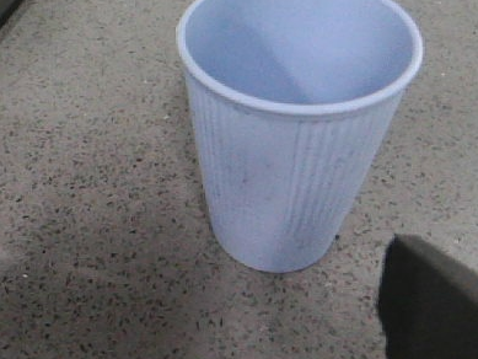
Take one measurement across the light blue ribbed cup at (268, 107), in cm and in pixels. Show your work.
Physical size ≈ 7.3 cm
Edges: (185, 66), (373, 158)
Size in pixels = √((373 - 185)² + (158 - 66)²) = 209 px
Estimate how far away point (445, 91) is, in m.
0.341
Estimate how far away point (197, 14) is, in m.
0.221
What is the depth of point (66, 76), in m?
0.369
